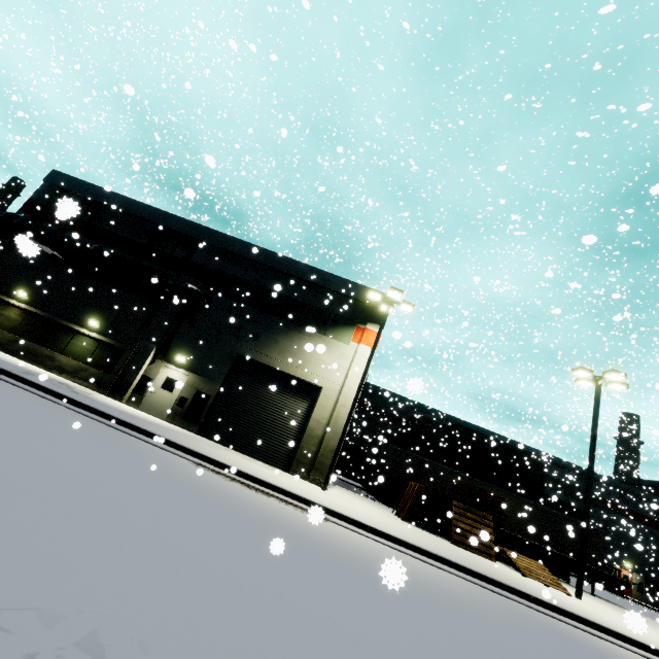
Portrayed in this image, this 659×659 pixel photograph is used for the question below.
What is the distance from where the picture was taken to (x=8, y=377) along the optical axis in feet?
34.9

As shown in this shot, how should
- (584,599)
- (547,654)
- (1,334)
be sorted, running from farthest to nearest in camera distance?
(1,334)
(584,599)
(547,654)

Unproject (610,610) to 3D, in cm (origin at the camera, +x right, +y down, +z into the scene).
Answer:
(1226, 1226, 1440)

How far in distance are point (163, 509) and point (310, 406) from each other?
1267 cm

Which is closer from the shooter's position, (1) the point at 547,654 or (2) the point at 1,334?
(1) the point at 547,654

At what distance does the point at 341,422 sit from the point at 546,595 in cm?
1060

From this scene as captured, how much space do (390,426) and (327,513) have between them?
30.1 m

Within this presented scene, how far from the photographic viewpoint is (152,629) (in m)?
2.46

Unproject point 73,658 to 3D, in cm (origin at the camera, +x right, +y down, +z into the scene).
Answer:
(-154, 198, 199)

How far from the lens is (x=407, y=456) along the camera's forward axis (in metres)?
22.9

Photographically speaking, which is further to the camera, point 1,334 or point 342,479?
point 342,479

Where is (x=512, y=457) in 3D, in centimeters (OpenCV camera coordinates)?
(1529, 1072, 2756)

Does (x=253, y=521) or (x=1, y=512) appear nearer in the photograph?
(x=1, y=512)

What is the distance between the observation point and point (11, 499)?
345 centimetres

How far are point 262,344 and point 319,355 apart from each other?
324 cm

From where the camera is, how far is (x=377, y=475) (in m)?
24.9

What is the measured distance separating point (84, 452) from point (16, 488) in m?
2.78

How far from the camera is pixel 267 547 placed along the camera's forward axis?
5242mm

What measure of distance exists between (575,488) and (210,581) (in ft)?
156

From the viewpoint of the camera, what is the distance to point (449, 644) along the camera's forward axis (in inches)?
174

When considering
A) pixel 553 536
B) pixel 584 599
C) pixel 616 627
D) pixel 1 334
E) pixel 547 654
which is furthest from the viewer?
pixel 553 536

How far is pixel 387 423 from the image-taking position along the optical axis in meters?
38.6

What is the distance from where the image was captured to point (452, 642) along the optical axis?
4.55 meters
